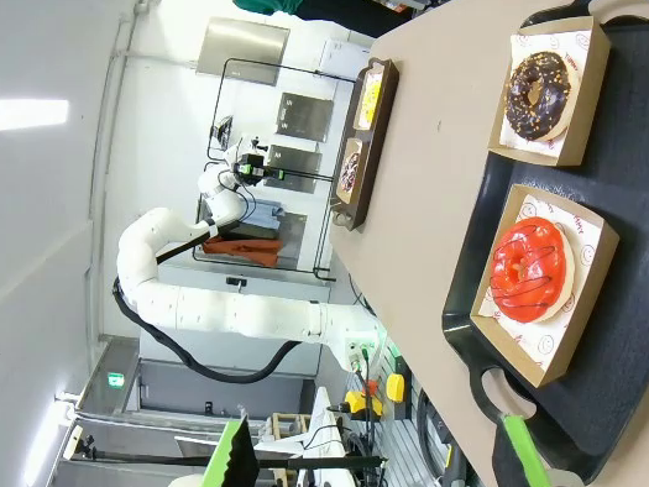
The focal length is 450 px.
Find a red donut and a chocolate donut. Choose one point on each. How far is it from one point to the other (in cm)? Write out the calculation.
Red donut: at (525, 270), depth ~ 36.0 cm
Chocolate donut: at (544, 87), depth ~ 35.7 cm
Offset in the image plane ~ 17.3 cm
Depth offset = 36.0 - 35.7 = 0.3 cm
Distance = sqrt(offset in the image plane**2 + depth offset**2) = sqrt(17.3**2 + 0.3**2) = 17.3 cm
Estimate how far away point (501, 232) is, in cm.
41.4
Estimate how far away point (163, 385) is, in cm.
473.8
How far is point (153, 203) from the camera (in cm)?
415.1
